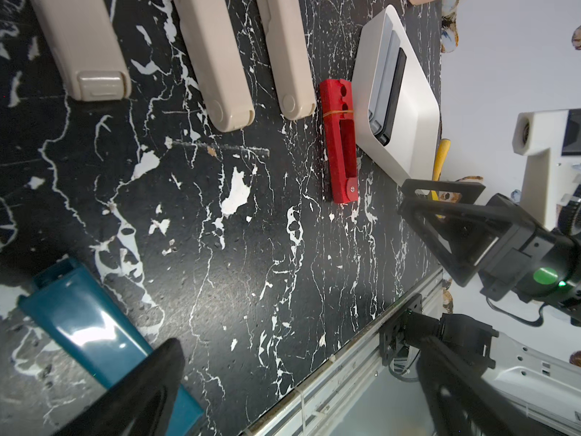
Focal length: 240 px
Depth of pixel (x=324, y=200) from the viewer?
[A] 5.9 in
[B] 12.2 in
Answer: [B] 12.2 in
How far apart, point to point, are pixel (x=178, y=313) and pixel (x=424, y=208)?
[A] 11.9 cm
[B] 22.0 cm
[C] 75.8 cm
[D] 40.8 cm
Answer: [B] 22.0 cm
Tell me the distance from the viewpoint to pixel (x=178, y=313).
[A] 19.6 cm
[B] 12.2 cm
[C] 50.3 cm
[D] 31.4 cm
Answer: [A] 19.6 cm
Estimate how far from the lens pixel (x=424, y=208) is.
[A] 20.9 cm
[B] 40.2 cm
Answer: [A] 20.9 cm
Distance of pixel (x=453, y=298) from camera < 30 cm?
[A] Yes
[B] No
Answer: [B] No
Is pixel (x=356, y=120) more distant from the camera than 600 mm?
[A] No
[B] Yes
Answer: [A] No
